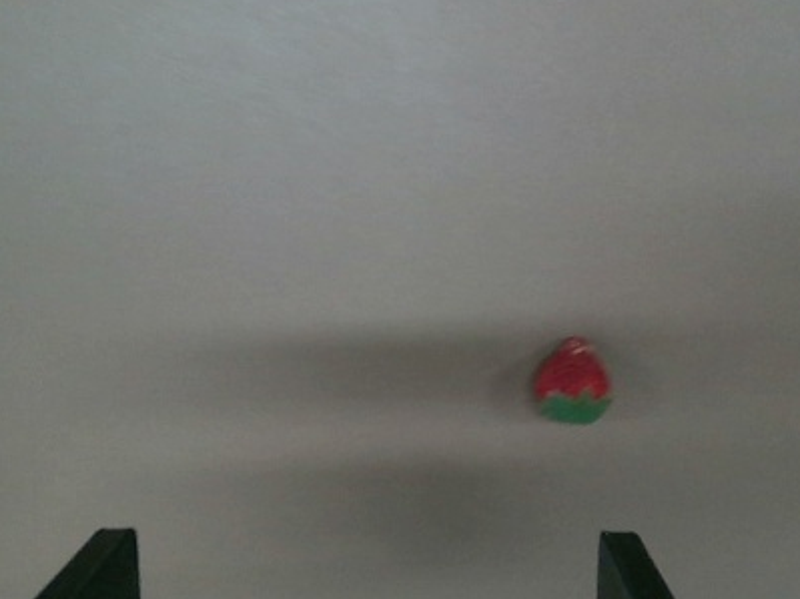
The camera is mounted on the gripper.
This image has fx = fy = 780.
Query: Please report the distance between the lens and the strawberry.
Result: 326 mm from the camera.
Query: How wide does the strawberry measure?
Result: 33 mm
